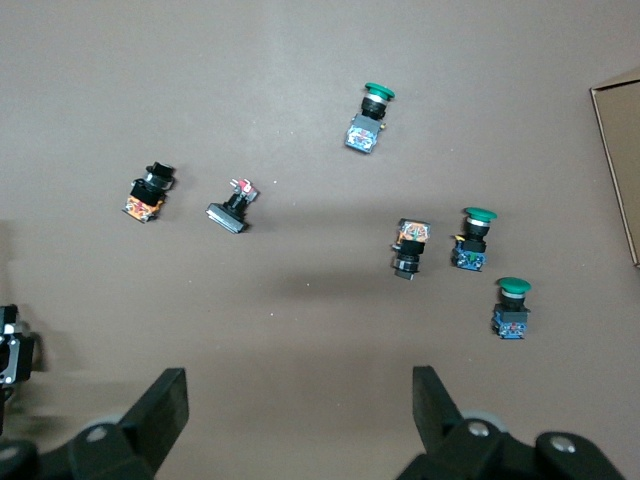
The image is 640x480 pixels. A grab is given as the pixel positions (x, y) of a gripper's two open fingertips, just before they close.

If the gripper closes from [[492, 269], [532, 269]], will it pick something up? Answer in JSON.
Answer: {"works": false, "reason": "misses"}

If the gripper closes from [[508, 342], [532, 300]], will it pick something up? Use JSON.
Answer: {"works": true}

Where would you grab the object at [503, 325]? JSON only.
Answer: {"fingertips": [[488, 306], [530, 307]]}

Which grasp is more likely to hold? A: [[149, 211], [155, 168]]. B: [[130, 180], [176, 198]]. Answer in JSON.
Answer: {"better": "B", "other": "too_narrow"}

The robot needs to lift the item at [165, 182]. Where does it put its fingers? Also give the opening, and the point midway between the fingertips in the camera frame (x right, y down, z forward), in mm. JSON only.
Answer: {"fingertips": [[132, 178], [172, 201]], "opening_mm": 59, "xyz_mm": [-222, -67, 504]}

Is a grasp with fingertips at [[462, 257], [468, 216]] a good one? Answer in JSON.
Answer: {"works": false, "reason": "too_narrow"}

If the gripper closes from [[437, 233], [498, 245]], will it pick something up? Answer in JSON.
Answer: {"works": true}

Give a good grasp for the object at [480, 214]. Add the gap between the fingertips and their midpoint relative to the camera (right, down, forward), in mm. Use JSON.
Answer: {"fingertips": [[447, 234], [489, 240]], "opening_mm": 57, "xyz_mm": [194, -5, 512]}

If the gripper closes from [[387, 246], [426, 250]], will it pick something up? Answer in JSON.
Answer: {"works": true}

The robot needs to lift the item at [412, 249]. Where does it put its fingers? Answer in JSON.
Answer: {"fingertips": [[386, 243], [426, 252]]}

